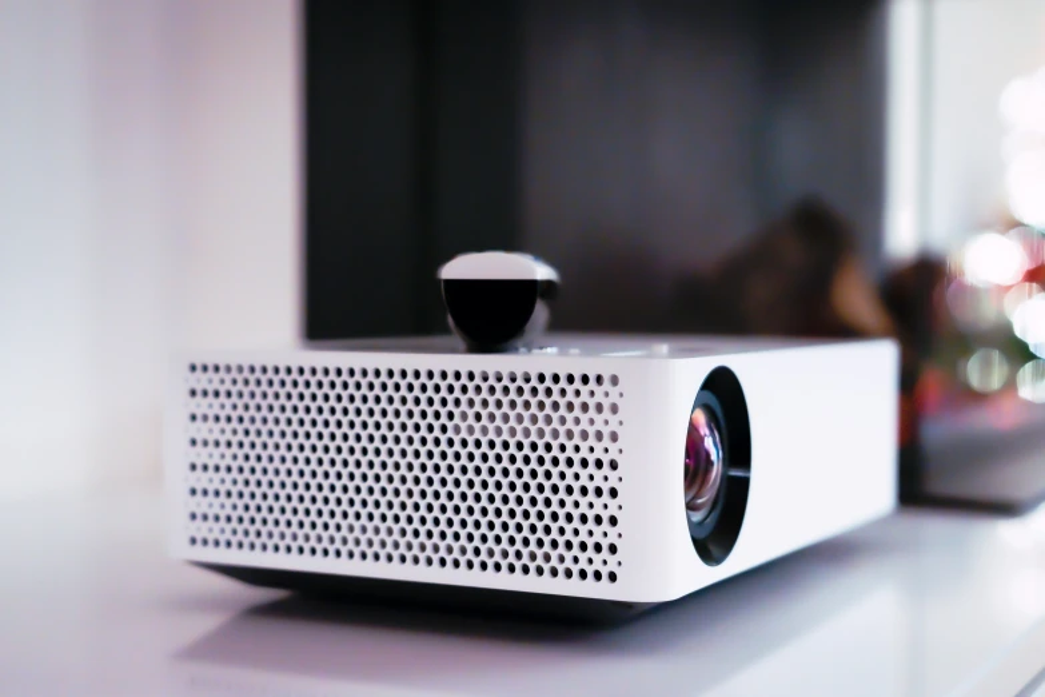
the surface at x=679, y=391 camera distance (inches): 24.8
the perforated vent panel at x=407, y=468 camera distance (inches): 26.4
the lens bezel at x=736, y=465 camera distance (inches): 27.4
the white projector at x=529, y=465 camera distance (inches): 25.5
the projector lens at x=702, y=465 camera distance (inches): 26.6
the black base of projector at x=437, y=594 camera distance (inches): 26.7
